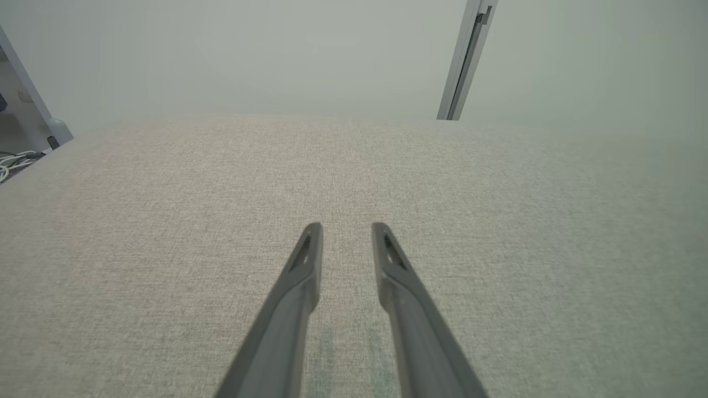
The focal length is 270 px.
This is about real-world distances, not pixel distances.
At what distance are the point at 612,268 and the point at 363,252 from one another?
179 millimetres

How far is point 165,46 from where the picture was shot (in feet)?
1.89

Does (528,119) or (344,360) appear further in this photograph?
(528,119)

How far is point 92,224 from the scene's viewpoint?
201 millimetres

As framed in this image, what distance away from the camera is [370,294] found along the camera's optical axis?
16.5 cm

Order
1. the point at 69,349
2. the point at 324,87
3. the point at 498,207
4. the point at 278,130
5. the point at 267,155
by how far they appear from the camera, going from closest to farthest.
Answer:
1. the point at 69,349
2. the point at 498,207
3. the point at 267,155
4. the point at 278,130
5. the point at 324,87

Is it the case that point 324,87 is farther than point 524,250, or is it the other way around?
point 324,87

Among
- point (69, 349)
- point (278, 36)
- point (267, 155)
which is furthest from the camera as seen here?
point (278, 36)

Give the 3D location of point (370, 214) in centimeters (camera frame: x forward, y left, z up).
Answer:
(21.7, -1.3, -0.3)

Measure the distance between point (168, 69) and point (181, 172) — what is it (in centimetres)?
52.0

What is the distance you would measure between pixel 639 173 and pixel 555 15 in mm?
477

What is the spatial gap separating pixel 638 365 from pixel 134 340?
28.0 centimetres

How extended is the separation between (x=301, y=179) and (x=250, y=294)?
12.0cm

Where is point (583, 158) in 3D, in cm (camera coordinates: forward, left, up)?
(32.0, -27.7, 6.4)

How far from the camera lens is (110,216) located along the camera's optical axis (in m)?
0.21

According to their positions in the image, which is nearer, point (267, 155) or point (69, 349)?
point (69, 349)

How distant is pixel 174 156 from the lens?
0.920 ft

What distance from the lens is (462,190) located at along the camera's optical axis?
249mm

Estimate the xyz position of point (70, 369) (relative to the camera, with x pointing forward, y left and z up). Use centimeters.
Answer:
(12.7, 14.3, -8.0)

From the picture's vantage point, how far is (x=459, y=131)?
0.37 metres

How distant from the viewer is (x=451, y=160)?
0.954 ft

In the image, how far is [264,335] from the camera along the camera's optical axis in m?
0.06

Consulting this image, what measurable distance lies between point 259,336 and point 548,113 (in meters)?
0.88
